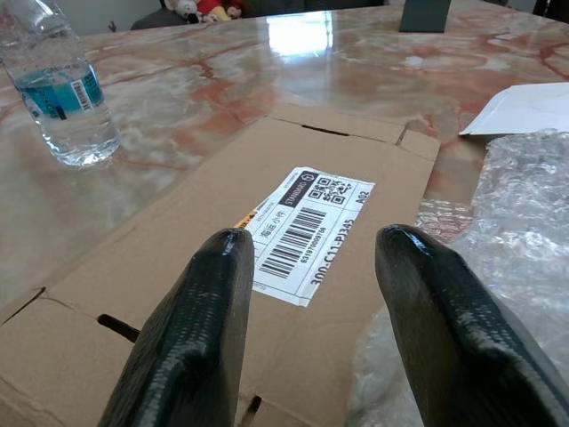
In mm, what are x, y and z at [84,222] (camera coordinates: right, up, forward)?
(-126, -7, 225)

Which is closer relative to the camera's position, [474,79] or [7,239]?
[7,239]

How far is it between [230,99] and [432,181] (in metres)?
0.231

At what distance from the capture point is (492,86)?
355mm

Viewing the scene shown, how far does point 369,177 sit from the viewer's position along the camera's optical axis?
0.718ft

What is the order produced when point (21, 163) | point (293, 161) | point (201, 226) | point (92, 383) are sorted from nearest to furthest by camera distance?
1. point (92, 383)
2. point (201, 226)
3. point (293, 161)
4. point (21, 163)

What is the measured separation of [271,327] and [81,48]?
0.244 metres

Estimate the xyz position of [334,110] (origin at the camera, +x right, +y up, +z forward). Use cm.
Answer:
(4.3, 9.3, 33.1)

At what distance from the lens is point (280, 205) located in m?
0.200

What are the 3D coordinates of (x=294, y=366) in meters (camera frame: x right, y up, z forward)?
(0.002, -0.052, 0.123)

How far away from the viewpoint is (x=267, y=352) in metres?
0.127

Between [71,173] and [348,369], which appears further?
[71,173]

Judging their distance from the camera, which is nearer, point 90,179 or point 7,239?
point 7,239

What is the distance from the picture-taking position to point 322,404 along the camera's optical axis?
0.372 feet

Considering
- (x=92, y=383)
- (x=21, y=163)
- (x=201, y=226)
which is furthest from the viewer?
(x=21, y=163)

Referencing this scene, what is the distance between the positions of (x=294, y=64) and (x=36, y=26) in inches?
11.41

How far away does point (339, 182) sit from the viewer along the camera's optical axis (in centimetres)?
21.6

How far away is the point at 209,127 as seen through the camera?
0.323 m

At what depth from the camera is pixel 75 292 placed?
0.505 feet

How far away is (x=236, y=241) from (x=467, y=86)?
354 mm

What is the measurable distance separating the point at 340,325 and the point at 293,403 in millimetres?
35

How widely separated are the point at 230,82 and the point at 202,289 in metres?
0.392

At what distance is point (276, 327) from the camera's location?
13.6 cm
